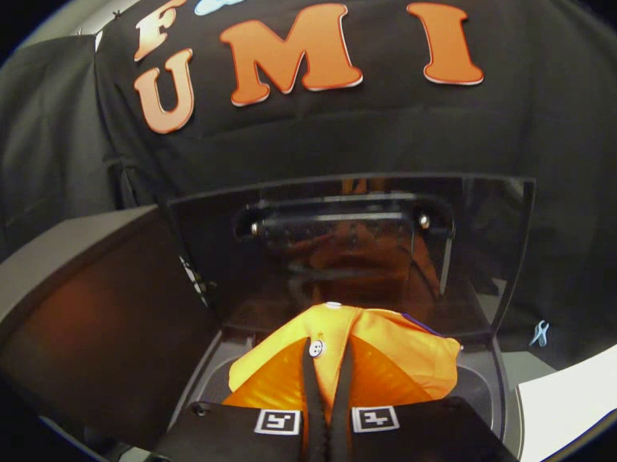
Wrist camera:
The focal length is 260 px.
<question>Find the distance between point 159,169 and the camera. (Unit: centimetres) Digits only.</question>
<answer>85.5</answer>
<question>What's the straight distance from point 146,179 over to point 159,169? (Unit: centimetres) Digits only.</question>
<answer>11.5</answer>
<question>Camera-wise, point 179,341 or point 289,390, which is closer?</question>
<answer>point 289,390</answer>
